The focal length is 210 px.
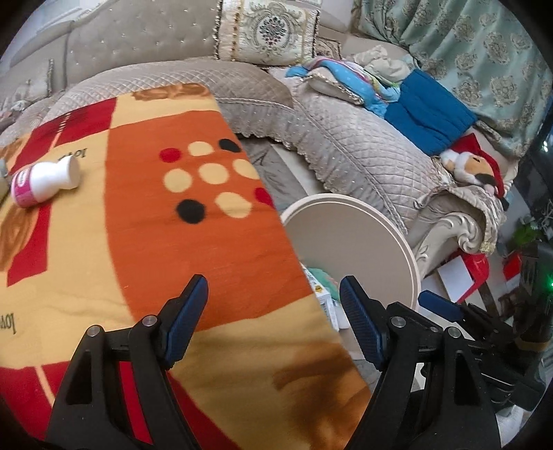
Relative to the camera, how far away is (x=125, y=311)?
0.399 ft

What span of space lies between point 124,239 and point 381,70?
51.16 inches

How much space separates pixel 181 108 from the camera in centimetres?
30.6

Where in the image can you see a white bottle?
[45, 180]

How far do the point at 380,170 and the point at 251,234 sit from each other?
618 mm

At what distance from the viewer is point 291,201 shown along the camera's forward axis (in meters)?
0.94

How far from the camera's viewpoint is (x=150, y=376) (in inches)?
1.86

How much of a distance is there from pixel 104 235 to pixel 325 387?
0.740 feet

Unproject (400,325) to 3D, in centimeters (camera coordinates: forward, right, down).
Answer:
(7.0, 5.3, 4.2)

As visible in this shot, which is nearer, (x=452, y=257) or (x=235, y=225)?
(x=235, y=225)

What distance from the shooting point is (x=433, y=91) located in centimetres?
67.5

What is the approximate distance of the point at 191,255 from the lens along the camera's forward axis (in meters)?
0.16

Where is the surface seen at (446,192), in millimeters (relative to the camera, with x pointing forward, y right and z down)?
(457, 497, -95)

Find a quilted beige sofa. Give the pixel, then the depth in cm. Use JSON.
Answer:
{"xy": [345, 149], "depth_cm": 76.2}

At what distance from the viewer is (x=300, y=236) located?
39.5 centimetres

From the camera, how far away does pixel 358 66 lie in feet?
2.85

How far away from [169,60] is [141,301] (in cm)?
147.9

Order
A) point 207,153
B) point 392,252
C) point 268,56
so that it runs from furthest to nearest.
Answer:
point 268,56, point 392,252, point 207,153

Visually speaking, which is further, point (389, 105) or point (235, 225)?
point (389, 105)

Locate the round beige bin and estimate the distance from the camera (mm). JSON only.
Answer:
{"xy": [407, 249], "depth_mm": 323}
